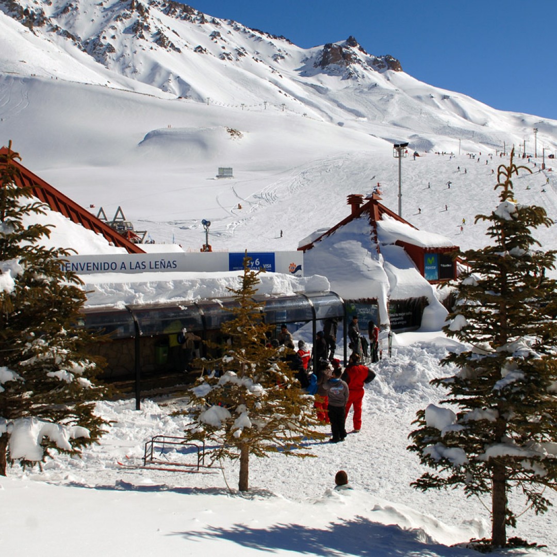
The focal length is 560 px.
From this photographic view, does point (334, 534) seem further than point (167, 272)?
No

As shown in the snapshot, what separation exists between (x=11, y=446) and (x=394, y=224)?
18.5 metres

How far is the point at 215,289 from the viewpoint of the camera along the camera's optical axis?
13922 mm

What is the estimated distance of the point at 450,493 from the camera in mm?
8320

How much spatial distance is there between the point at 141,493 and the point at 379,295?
1410 centimetres

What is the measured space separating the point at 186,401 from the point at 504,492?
7.66m

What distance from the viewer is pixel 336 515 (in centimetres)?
693

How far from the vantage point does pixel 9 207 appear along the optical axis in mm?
6863

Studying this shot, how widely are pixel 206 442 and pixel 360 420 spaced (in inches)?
116

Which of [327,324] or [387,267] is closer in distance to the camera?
[327,324]

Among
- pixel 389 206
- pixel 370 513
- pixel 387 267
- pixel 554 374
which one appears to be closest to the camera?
pixel 554 374

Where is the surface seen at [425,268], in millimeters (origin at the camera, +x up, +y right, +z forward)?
(389, 5672, 21812)

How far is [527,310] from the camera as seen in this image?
639 centimetres

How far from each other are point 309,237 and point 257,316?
55.7 feet

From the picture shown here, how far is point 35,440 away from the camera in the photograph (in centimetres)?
638

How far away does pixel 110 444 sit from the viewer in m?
9.59

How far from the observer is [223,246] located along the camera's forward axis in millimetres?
39031

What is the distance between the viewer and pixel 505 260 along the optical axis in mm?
6398

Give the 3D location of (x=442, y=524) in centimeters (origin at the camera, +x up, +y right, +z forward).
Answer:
(-319, 213, 732)

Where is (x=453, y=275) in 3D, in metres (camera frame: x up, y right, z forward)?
(0.14, 7.14, 23.00)

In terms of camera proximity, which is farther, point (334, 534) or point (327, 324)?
point (327, 324)

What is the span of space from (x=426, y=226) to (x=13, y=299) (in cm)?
4042

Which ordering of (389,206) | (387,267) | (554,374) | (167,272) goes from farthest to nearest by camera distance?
(389,206) > (387,267) > (167,272) > (554,374)
